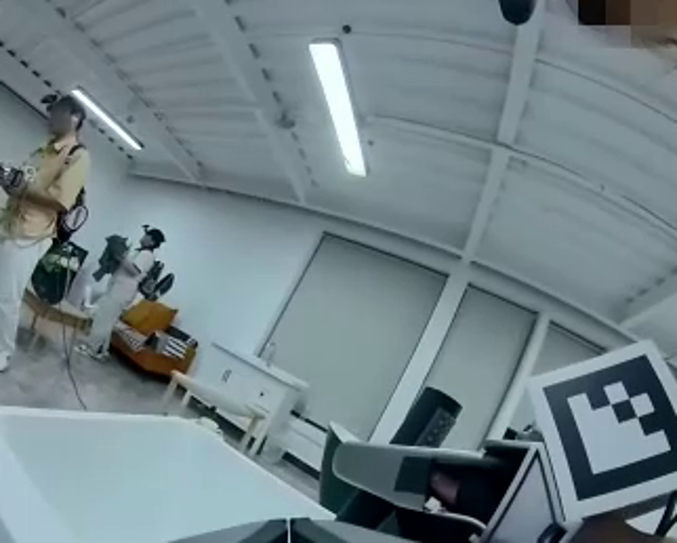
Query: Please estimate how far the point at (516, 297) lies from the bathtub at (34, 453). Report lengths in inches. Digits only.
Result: 148.9
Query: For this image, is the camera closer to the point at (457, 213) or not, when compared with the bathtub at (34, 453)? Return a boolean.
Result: false
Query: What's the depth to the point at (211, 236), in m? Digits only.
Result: 4.291
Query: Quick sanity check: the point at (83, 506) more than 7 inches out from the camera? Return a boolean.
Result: true
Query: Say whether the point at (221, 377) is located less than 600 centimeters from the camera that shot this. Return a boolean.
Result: true
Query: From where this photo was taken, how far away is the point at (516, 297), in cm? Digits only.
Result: 325.1
